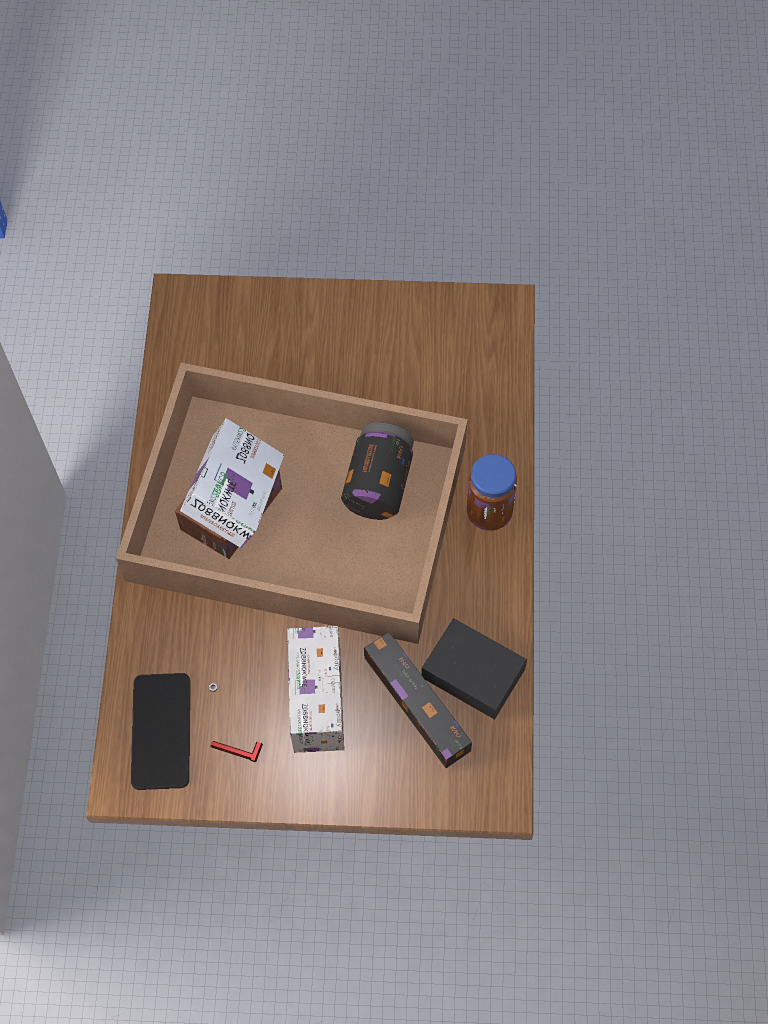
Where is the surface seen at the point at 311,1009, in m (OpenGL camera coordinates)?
(-0.120, -0.823, -2.643)

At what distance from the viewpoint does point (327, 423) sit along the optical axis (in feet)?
7.288

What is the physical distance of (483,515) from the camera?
2.107 metres

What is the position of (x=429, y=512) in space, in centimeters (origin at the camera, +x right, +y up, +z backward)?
(6.2, -0.1, -216.1)

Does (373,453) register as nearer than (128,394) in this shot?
Yes

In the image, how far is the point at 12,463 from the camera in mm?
2653

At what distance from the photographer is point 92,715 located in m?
2.866

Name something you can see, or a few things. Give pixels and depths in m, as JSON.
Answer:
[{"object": "hex key", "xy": [238, 751], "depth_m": 2.015}]

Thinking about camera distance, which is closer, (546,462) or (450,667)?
(450,667)

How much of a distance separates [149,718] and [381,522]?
0.405 metres

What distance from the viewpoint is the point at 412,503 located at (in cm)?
216.7

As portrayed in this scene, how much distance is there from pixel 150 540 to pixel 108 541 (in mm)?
890

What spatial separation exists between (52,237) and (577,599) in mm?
1325

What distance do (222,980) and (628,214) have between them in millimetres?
1731

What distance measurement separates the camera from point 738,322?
3.206 metres

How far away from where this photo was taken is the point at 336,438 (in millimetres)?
2211

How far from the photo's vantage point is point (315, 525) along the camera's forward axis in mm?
2154

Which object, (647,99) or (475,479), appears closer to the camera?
(475,479)
